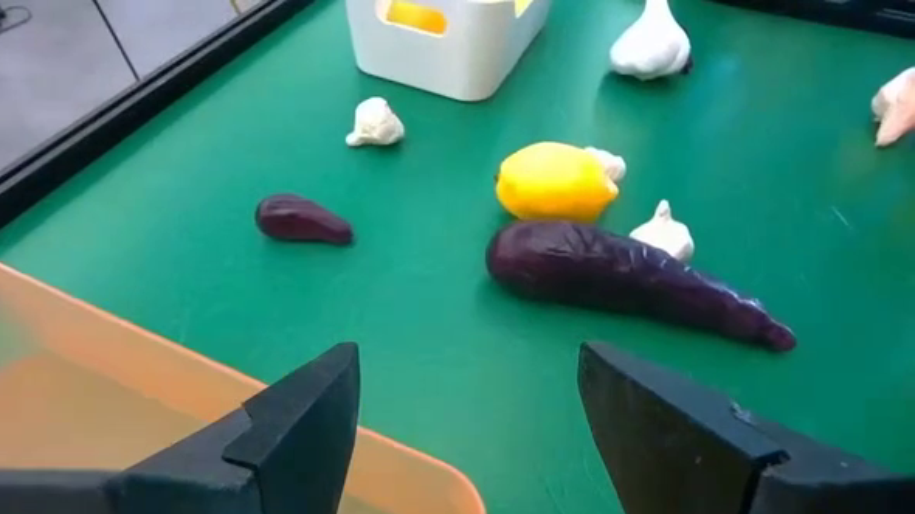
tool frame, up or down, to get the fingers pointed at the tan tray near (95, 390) Move the gripper down.
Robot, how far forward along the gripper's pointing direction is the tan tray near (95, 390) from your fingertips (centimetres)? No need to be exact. 12 centimetres from the fingertips.
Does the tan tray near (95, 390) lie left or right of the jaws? Hmm, left.
